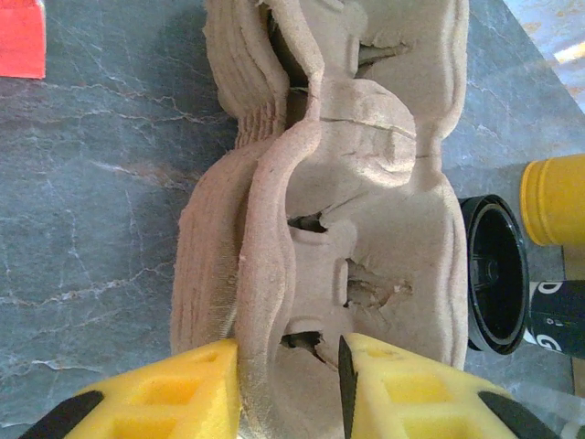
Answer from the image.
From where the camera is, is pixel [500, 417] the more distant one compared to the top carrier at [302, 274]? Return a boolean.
False

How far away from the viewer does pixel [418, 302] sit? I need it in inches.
About 5.6 in

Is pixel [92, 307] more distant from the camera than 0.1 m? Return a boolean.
True

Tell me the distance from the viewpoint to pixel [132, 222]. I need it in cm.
About 15.4 cm

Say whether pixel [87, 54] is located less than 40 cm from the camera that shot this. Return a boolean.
True

